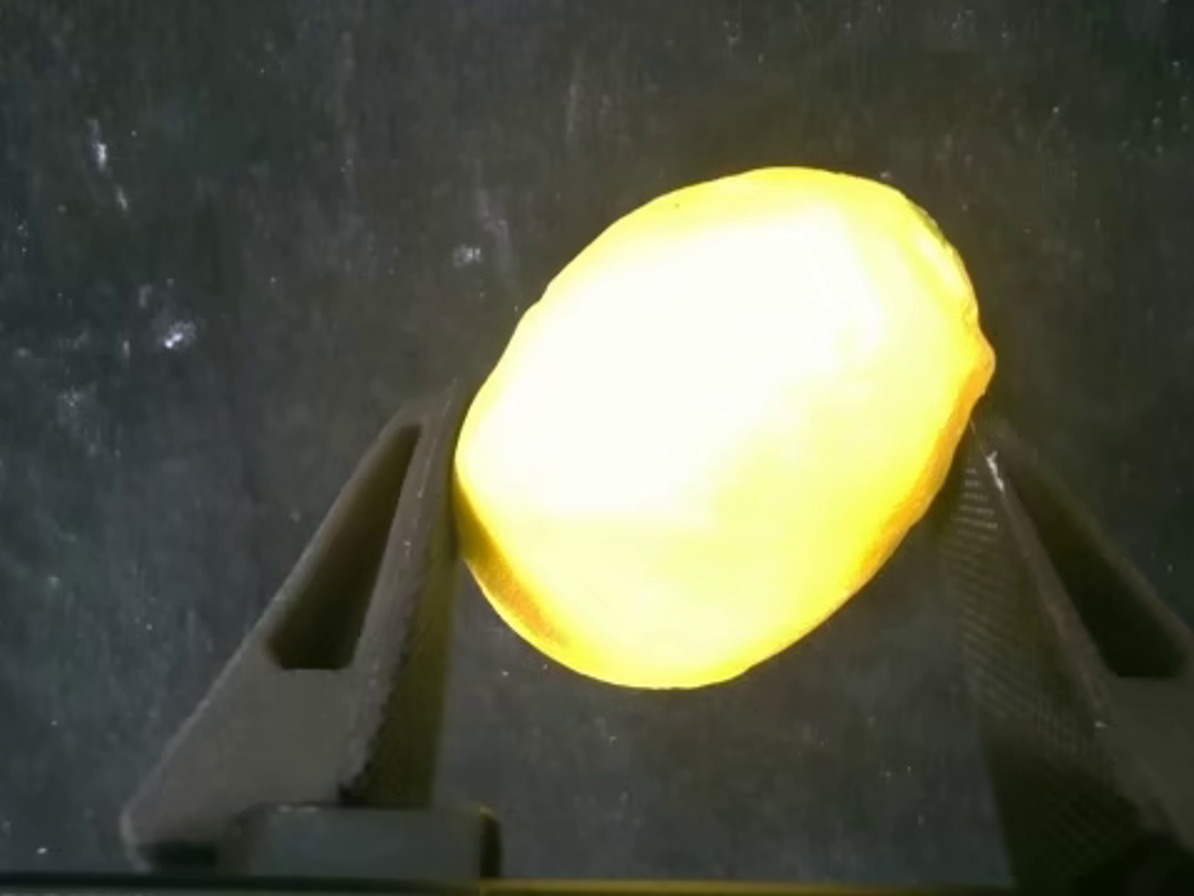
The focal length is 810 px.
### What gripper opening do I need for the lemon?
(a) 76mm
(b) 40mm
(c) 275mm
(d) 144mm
a

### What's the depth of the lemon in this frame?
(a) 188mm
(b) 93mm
b

